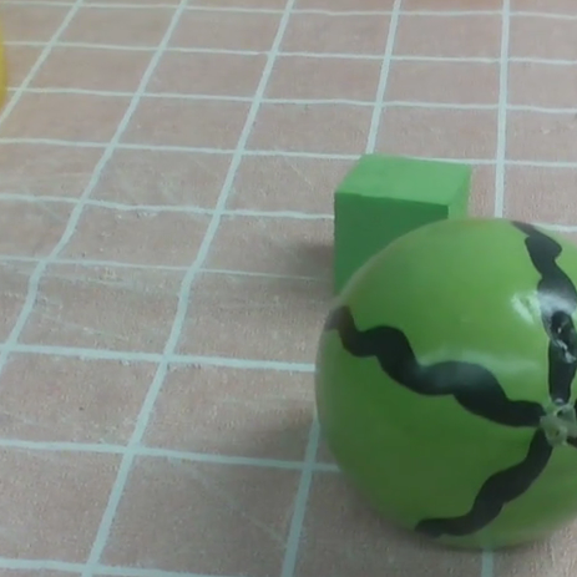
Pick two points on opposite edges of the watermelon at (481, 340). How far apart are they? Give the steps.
True span ≈ 7.6 cm
Edge pixels: (481, 218), (481, 548)
Span in the image = 548 - 218 = 330 px
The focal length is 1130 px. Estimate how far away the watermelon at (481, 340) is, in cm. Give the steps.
Depth = focal length × true span / span in the image = 1130 × 7.6 / 330 = 26.0 cm
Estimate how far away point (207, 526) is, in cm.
29.0
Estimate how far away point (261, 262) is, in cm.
37.4
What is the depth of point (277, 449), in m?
0.310
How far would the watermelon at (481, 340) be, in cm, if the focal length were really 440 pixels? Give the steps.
Depth = focal length × true span / span in the image = 440 × 7.6 / 330 = 10.1 cm
